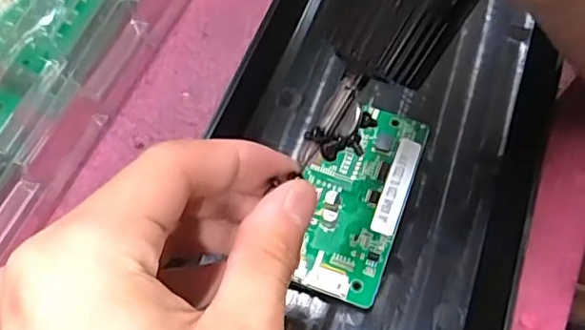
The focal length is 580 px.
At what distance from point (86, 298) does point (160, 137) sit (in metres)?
0.180

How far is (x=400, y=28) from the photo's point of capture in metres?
0.142

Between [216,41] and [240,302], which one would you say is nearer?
[240,302]

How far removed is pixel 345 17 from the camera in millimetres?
147

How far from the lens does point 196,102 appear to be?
0.301 metres

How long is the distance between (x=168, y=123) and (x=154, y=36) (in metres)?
0.056

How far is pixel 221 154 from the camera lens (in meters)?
0.159

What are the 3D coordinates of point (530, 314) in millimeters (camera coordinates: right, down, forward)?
(101, 64, 247)

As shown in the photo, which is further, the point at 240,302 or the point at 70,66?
the point at 70,66

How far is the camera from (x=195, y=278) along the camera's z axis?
0.190 metres

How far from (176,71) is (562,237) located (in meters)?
0.207

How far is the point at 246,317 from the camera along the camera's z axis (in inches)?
5.51

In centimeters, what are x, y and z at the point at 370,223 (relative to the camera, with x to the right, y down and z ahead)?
(3.4, 2.6, 25.7)

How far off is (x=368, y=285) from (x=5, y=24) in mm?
224

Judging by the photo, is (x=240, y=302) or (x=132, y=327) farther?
(x=240, y=302)

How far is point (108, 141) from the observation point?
0.947ft

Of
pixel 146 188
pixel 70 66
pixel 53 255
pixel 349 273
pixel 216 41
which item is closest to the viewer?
pixel 53 255

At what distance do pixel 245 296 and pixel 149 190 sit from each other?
0.116 ft

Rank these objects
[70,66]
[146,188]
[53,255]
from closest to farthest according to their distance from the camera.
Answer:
[53,255], [146,188], [70,66]

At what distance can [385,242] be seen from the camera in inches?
9.88

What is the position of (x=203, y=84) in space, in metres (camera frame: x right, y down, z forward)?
(-0.047, -0.042, 0.305)

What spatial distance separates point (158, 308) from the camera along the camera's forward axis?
126 mm

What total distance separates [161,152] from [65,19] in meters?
0.185
